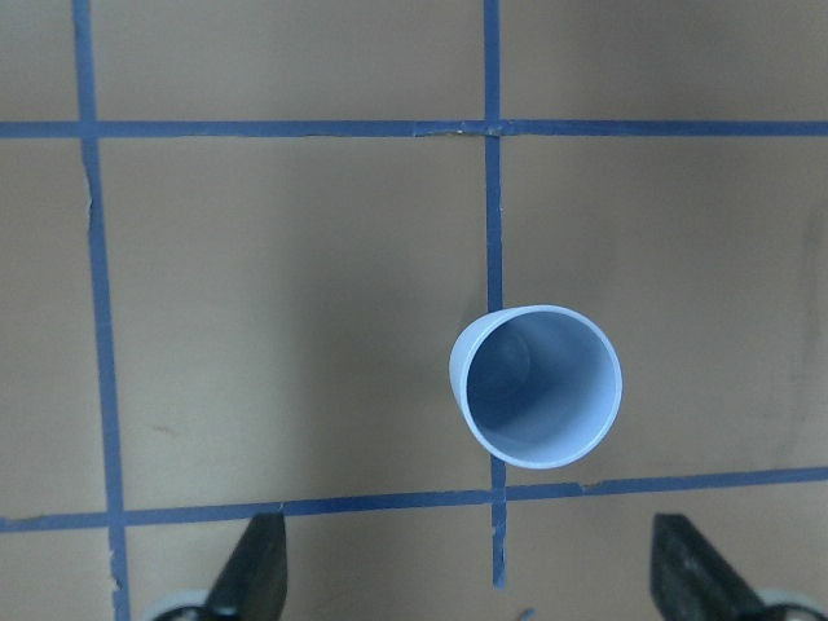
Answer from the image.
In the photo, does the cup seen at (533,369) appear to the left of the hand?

no

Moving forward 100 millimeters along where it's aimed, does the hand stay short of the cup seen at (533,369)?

yes

